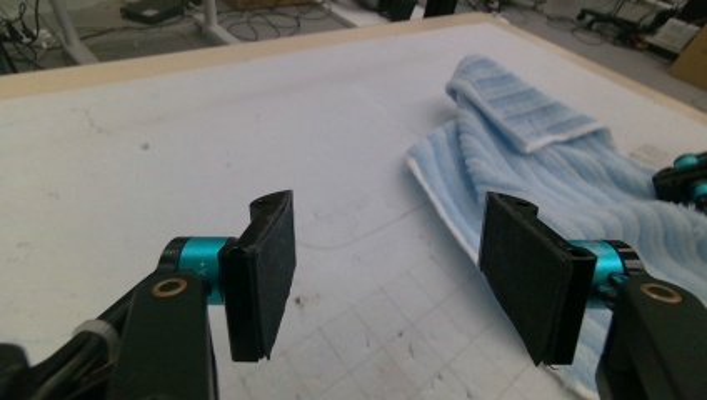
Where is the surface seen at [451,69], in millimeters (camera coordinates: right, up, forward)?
(109, 147, 405)

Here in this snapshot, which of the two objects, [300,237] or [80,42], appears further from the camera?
[80,42]

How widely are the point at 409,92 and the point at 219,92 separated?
175 millimetres

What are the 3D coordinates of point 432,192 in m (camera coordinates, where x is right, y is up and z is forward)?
(0.052, 0.005, 0.237)

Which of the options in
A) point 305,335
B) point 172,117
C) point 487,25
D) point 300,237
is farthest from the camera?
point 487,25

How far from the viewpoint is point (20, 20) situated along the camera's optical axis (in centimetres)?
154.9

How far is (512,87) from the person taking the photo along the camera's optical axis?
12.39 inches

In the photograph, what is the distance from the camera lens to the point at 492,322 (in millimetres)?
188

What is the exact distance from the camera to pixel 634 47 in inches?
101.24

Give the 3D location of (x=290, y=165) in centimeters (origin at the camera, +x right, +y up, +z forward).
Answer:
(-4.3, 2.4, 25.1)

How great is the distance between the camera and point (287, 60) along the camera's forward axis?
36.1 centimetres

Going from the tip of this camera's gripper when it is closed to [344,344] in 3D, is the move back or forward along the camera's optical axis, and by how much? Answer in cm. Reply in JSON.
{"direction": "forward", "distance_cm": 5.5}

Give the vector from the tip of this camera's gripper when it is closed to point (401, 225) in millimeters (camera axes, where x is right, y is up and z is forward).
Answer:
(20, -9, 113)

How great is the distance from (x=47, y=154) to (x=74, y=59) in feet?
5.215

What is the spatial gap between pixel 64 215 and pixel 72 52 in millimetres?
1680

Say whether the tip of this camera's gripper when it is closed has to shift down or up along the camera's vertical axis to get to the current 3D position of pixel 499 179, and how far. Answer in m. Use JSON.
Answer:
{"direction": "up", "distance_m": 0.022}

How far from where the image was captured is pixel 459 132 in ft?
0.913

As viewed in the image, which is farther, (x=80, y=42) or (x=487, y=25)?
(x=80, y=42)

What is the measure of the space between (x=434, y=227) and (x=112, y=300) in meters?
0.177

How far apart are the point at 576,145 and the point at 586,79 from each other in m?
0.216

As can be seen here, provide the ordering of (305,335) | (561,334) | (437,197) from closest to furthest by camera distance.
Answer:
(561,334) → (305,335) → (437,197)

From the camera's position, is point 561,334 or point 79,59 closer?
point 561,334

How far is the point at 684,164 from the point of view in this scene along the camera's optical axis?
0.864 ft

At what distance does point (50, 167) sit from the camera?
218 mm

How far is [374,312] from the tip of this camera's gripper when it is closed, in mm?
85

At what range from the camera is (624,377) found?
0.207 feet

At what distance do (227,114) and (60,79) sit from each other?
13.7 cm
